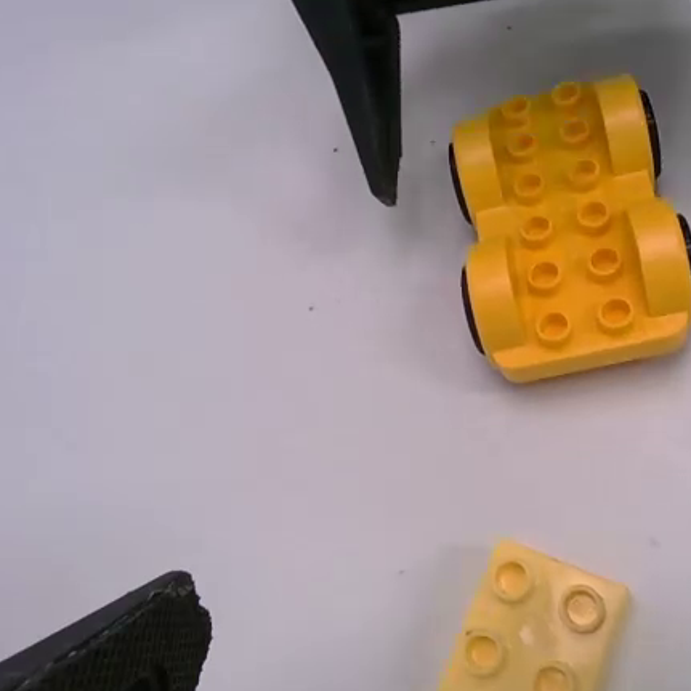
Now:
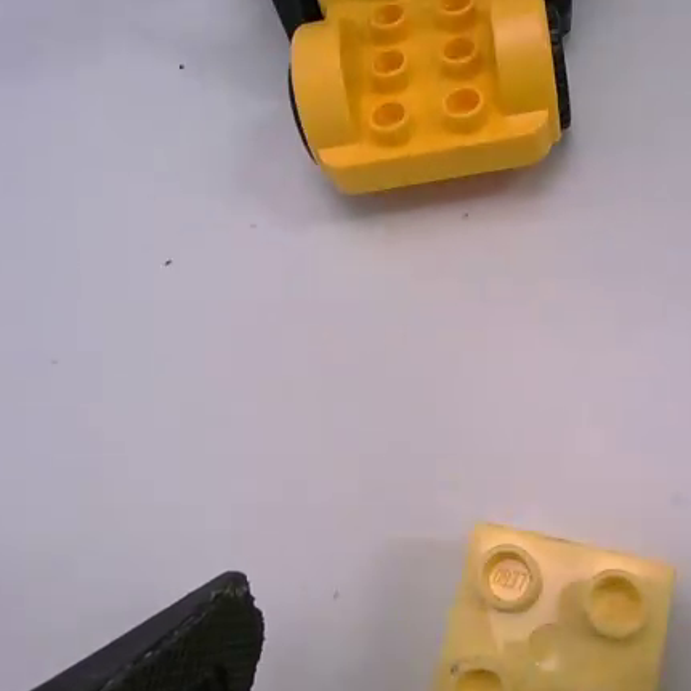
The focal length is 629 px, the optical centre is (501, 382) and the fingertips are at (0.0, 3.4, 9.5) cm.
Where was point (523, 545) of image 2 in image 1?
[526, 559]
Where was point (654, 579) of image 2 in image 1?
[611, 594]
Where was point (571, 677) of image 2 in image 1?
[544, 650]
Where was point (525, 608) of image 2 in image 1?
[520, 601]
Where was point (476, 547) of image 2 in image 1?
[495, 557]
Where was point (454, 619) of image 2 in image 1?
[473, 602]
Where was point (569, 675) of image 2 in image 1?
[543, 649]
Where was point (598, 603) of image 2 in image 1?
[569, 605]
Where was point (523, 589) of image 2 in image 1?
[521, 588]
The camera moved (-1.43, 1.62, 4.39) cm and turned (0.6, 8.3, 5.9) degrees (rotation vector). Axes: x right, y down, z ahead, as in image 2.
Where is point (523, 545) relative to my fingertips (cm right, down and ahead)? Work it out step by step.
Match in image 1: (526, 559)
Lens distortion: small
With the camera's turn undone = (526, 559) rotated by (-0.6, -8.3, -5.9) degrees = (453, 568)
Parallax in x = 453 - 523 = -70 px
Pixels from centre = 453 - 501 = -48 px
Depth = (focal length × move right - pixels from centre × move ahead) / parallax = (629 × (-1.43) - (-48) × 4.39) / (-70) = (-899.47 - (-210.72)) / (-70) = -688.75 / (-70) = 9.8 cm
Right of the camera = (x - centre x) × depth / focal length = (523 - 501) × 9.8 / 629 = 0.3 cm
Down from the camera = (y - centre y) × depth / focal length = (545 - 382) × 9.8 / 629 = 2.5 cm
From the fingertips = (right, down, depth) - fingertips = (0.3, 2.5, 9.8) - (0.0, 3.4, 9.5) = (0.3, -0.9, 0.3) cm
If I closed now, would that point be between the fingertips? maybe
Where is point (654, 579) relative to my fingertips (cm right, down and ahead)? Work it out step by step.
Match in image 1: (611, 594)
Lens distortion: small
With the camera's turn undone = (611, 594) rotated by (-0.6, -8.3, -5.9) degrees = (540, 590)
Parallax in x = 540 - 654 = -114 px
Pixels from centre = 540 - 501 = 39 px
Depth = (focal length × move right - pixels from centre × move ahead) / parallax = (629 × (-1.43) - 39 × 4.39) / (-114) = (-899.47 - 171.21) / (-114) = -1070.68 / (-114) = 9.4 cm
Right of the camera = (x - centre x) × depth / focal length = (654 - 501) × 9.4 / 629 = 2.3 cm
Down from the camera = (y - centre y) × depth / focal length = (579 - 382) × 9.4 / 629 = 2.9 cm
From the fingertips = (right, down, depth) - fingertips = (2.3, 2.9, 9.4) - (0.0, 3.4, 9.5) = (2.3, -0.5, -0.1) cm
If I closed now, would that point be between the fingertips? maybe
